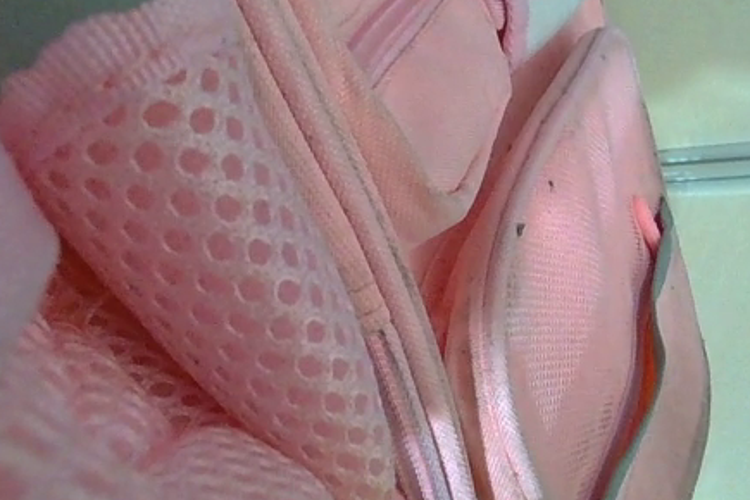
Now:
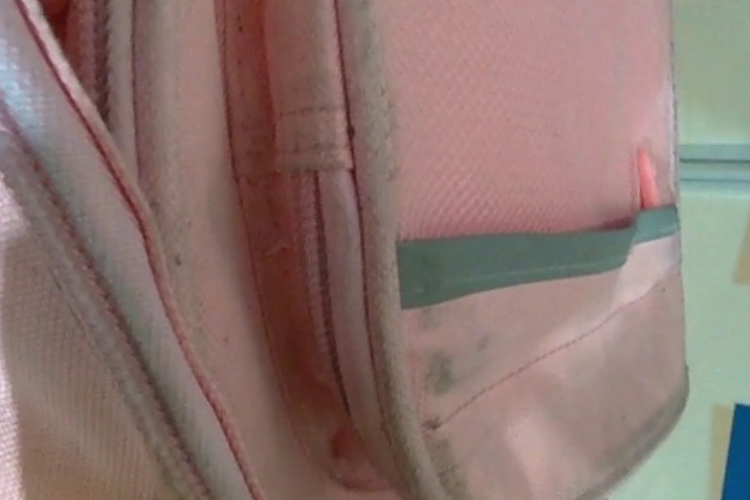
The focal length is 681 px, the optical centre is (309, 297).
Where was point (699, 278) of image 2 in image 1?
[730, 273]
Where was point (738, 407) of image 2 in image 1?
out of view
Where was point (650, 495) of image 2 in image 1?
[700, 486]
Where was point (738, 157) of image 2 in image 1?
out of view
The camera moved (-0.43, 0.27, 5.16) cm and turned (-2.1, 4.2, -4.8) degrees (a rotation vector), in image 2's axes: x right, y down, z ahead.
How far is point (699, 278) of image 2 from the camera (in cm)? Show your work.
Match in image 1: (730, 273)
Lens distortion: small
Without the rotation = (730, 273) rotated by (2.1, -4.2, 4.8) degrees = (666, 281)
Disparity in x = 666 - 699 = -33 px
Pixels from centre = 666 - 309 = 357 px
Depth = (focal length · move right - pixels from centre · move ahead) / disparity = (681 · (-0.43) - 357 · 5.16) / (-33) = (-292.83 - 1842.12) / (-33) = -2134.95 / (-33) = 64.7 cm
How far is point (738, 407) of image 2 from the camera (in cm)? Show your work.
Match in image 1: out of view, so can't triangulate
Estimated depth ≈ 59.0 cm
